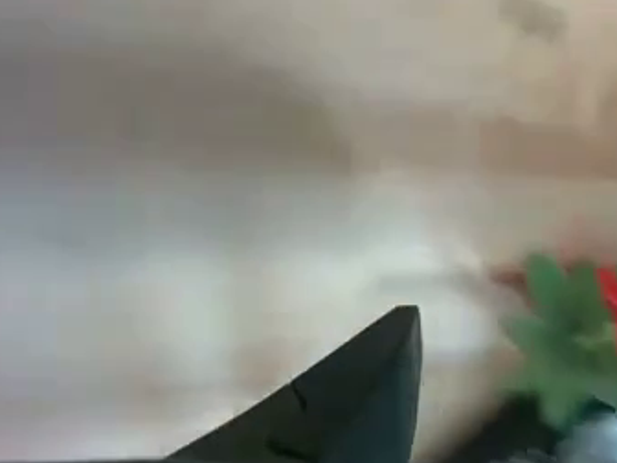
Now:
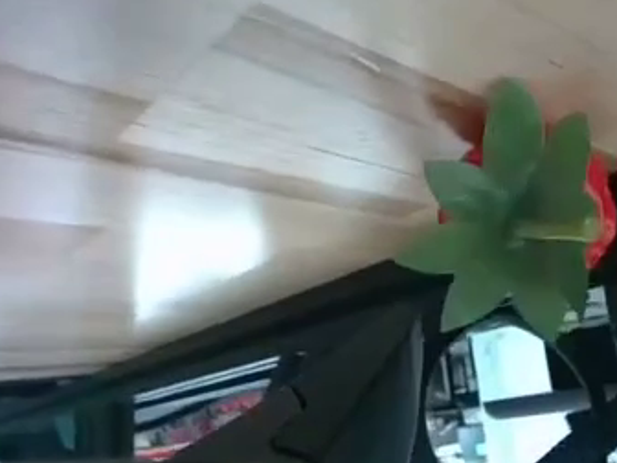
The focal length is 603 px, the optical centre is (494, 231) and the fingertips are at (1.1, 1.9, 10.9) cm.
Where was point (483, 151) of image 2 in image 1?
[532, 300]
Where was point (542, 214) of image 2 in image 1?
[584, 327]
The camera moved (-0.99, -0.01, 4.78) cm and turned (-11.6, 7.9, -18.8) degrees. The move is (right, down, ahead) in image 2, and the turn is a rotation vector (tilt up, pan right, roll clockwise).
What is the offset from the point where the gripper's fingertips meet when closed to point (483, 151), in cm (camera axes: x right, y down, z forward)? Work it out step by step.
Same point in image 1: (532, 300)
Lens distortion: small
With the camera's turn undone = (532, 300) rotated by (11.6, -7.9, 18.8) degrees = (446, 174)
Parallax in x = 446 - 483 = -37 px
Pixels from centre = 446 - 494 = -48 px
Depth = (focal length * move right - pixels from centre * move ahead) / parallax = (603 * (-0.99) - (-48) * 4.78) / (-37) = (-596.97 - (-229.44)) / (-37) = -367.53 / (-37) = 9.9 cm
Right of the camera = (x - centre x) * depth / focal length = (483 - 494) * 9.9 / 603 = -0.2 cm
Down from the camera = (y - centre y) * depth / focal length = (151 - 231) * 9.9 / 603 = -1.3 cm
Offset = (right, down, depth) - fingertips = (-0.2, -1.3, 9.9) - (1.1, 1.9, 10.9) = (-1.3, -3.2, -1.0) cm
Between the fingers? no
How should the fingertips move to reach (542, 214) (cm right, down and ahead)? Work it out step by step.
Same point in image 1: (584, 327)
Lens distortion: small
With the camera's turn undone = (584, 327) rotated by (11.6, -7.9, 18.8) degrees = (486, 216)
Parallax in x = 486 - 542 = -56 px
Pixels from centre = 486 - 494 = -8 px
Depth = (focal length * move right - pixels from centre * move ahead) / parallax = (603 * (-0.99) - (-8) * 4.78) / (-56) = (-596.97 - (-38.24)) / (-56) = -558.73 / (-56) = 10.0 cm
Right of the camera = (x - centre x) * depth / focal length = (542 - 494) * 10.0 / 603 = 0.8 cm
Down from the camera = (y - centre y) * depth / focal length = (214 - 231) * 10.0 / 603 = -0.3 cm
Offset = (right, down, depth) - fingertips = (0.8, -0.3, 10.0) - (1.1, 1.9, 10.9) = (-0.3, -2.2, -0.9) cm
Between the fingers? no
